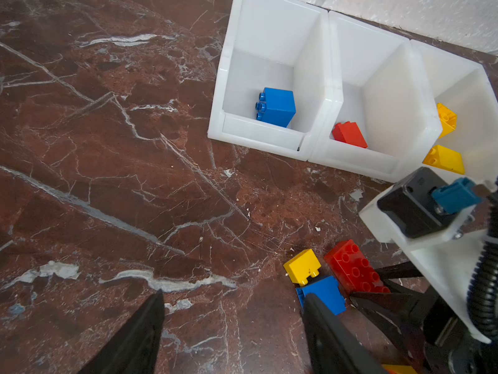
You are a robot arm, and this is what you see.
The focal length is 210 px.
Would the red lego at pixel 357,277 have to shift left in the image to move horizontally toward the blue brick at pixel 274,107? yes
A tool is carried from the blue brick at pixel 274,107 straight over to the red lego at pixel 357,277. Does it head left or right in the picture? right
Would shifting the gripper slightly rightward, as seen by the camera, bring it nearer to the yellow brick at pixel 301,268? yes
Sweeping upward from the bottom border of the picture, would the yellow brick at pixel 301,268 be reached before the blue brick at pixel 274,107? yes
